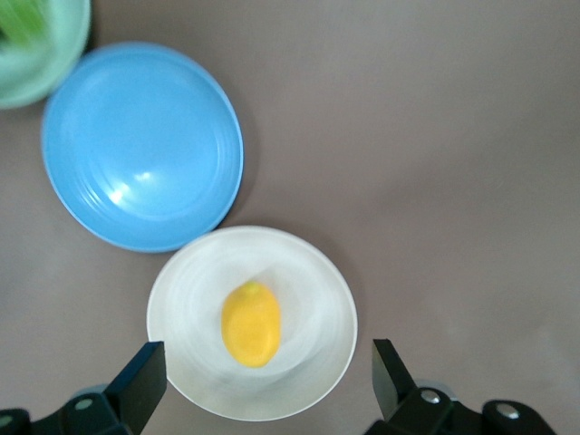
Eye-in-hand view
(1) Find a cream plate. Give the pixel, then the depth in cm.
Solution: (x=318, y=282), 36.4 centimetres
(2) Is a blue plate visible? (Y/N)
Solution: Y
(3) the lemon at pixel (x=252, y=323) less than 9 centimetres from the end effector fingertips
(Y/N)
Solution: N
